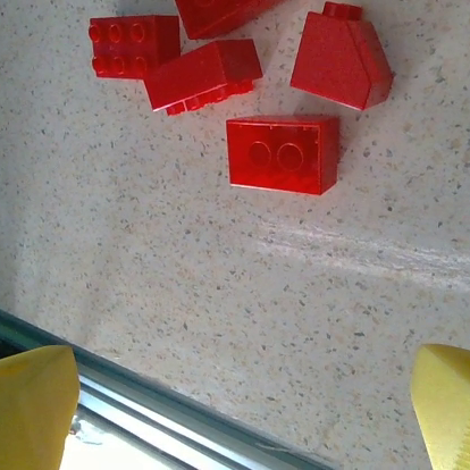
<question>2 in forward along the gripper axis — would that still leave it short of the legos?
[1] No
[2] Yes</question>
<answer>2</answer>
<question>Could you work out how far sideways the hand has to go to line up with the legos? I need it in inches.</question>
<answer>Right 0.7 in</answer>
